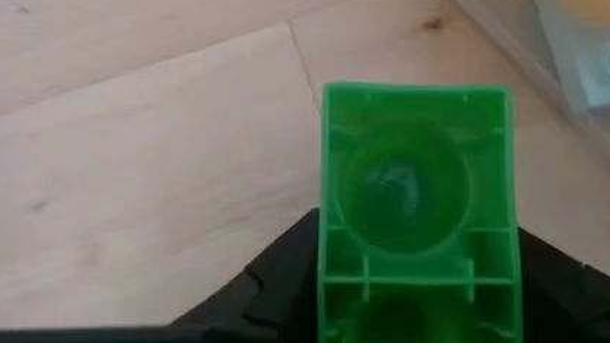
greater camera distance (the point at 2,92, the point at 387,308): the point at 2,92
depth to the green brick at 418,209: 8.8 centimeters
excess range of the point at 529,124 relative to the point at 486,231: 3.3 centimeters
Euclidean distance the point at 529,124 to the green brick at 418,209: 4.6 centimeters
estimated depth of the point at 102,162: 12.0 centimeters
distance between the point at 102,162 and the point at 237,234: 3.7 centimeters
the point at 237,234 distance from lens: 11.5 centimeters
depth at the point at 156,215: 11.7 centimeters
